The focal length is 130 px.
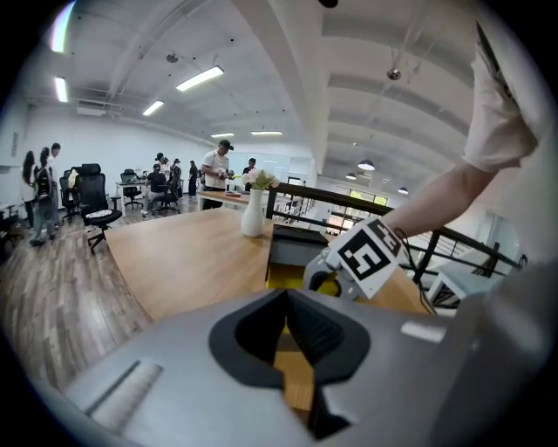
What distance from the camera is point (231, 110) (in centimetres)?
364.8

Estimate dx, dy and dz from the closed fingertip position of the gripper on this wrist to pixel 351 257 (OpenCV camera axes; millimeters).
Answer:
(84, -9, 49)

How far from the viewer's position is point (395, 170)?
14.988 feet

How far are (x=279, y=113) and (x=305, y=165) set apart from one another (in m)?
2.124

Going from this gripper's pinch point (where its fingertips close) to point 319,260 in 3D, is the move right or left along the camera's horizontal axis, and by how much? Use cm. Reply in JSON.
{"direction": "right", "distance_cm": 6.1}

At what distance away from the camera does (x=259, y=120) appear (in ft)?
13.818

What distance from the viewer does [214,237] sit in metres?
0.481

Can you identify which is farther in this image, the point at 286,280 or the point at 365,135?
the point at 365,135

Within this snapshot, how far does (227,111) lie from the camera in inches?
145.42

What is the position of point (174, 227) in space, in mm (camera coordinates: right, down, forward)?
(-463, 19, 479)

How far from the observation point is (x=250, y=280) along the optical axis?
306mm

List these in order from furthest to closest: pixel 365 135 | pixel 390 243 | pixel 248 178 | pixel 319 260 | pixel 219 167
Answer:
pixel 365 135, pixel 219 167, pixel 248 178, pixel 319 260, pixel 390 243

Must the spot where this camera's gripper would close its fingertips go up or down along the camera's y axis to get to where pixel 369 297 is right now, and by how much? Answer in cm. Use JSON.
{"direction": "down", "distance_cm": 4.2}

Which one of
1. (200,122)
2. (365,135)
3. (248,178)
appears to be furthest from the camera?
(200,122)

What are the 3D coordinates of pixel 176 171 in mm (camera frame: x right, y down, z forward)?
(-2800, -1373, 2829)

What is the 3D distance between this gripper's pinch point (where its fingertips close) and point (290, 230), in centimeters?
40.5

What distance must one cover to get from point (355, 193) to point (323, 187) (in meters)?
1.466

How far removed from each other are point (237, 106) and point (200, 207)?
4038mm

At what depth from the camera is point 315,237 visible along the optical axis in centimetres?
47.8

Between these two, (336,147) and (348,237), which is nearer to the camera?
(348,237)

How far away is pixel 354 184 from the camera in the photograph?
5.272 m

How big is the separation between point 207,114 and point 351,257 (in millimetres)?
6345

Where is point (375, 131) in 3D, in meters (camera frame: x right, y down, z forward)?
(3.127, -3.077, 3.336)

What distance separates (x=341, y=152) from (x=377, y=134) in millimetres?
1776

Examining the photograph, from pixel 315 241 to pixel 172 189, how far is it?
376.7 cm

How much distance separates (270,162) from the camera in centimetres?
497.1
